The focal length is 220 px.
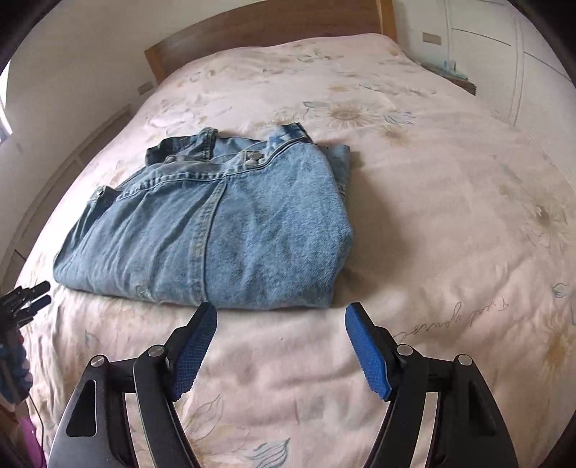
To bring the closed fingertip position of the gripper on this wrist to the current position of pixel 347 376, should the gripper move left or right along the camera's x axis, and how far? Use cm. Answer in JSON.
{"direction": "right", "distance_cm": 4.3}

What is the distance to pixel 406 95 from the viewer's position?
37.1 cm

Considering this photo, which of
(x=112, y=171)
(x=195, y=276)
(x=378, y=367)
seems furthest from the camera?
(x=112, y=171)

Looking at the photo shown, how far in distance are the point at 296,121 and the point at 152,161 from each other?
0.929 ft

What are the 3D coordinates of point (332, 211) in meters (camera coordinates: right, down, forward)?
(0.038, -0.027, 0.171)

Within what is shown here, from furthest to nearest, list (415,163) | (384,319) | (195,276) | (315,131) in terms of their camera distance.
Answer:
(315,131) → (415,163) → (195,276) → (384,319)

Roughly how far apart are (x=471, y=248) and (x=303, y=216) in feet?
0.545

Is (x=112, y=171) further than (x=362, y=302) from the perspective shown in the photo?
Yes

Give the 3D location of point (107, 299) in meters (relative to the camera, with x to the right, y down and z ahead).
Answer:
(-0.223, 0.068, 0.208)

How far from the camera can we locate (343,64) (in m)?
0.615

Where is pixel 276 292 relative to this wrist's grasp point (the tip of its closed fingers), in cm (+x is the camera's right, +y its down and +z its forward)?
(-0.6, -0.3, 2.5)

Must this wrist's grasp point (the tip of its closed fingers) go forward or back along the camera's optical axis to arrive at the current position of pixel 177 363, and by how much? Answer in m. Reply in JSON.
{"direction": "back", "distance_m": 0.063}

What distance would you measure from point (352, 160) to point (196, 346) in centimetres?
25.8

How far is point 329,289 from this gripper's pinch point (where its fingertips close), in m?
0.037

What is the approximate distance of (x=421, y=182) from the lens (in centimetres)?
21.0

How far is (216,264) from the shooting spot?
17.4 centimetres

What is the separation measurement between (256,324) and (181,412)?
0.342 ft

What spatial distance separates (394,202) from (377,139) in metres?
0.131

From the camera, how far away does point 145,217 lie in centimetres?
24.3

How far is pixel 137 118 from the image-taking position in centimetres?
81.4

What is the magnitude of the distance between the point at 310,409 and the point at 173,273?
0.156 metres

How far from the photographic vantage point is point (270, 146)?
0.268m

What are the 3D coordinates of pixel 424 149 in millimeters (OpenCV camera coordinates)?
(195, -134, 242)

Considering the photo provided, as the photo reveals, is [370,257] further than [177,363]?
Yes

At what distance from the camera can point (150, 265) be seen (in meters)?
0.187

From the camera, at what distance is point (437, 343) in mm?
123
